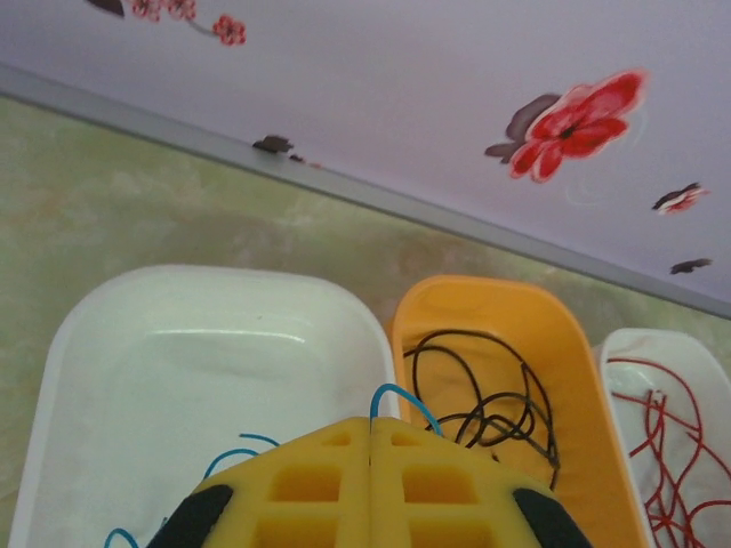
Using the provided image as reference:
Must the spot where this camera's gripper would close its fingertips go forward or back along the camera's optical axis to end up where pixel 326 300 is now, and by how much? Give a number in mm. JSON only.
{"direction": "forward", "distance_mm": 165}

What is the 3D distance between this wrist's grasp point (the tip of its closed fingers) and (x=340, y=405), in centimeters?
19.6

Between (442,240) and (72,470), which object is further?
(442,240)

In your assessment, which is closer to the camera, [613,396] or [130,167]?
[130,167]

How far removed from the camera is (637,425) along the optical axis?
0.402 meters

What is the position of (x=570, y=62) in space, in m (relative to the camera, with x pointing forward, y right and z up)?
(0.294, 0.135, 0.140)

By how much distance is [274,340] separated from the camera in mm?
288

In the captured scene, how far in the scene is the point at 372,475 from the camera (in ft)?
0.221

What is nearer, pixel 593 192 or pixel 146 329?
pixel 146 329

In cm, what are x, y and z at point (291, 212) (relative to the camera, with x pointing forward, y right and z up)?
(34.2, -5.6, 4.6)

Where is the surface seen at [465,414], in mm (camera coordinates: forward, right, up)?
(325, 72, -103)

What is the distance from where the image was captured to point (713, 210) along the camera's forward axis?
42.6 centimetres

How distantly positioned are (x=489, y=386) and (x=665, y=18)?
268 millimetres

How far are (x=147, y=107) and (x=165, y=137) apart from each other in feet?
0.093

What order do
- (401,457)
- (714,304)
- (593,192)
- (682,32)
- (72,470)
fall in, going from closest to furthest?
(401,457) → (72,470) → (682,32) → (593,192) → (714,304)

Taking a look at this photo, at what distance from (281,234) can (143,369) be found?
0.429 feet

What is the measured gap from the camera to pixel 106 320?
21.4cm

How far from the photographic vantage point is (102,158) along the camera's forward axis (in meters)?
0.295

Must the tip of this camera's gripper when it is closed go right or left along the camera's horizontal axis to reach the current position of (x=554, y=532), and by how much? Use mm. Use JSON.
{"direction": "right", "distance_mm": 22}

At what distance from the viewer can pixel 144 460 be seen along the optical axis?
0.235 m

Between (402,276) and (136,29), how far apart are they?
0.818 ft

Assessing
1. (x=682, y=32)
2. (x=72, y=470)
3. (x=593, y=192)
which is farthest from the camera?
(x=593, y=192)

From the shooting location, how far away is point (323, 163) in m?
0.387

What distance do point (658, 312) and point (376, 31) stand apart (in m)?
0.430

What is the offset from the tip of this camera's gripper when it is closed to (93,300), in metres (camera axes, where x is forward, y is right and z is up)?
(0.104, -0.123, 0.018)

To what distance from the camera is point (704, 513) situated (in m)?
0.378

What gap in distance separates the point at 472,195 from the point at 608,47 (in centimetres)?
16.3
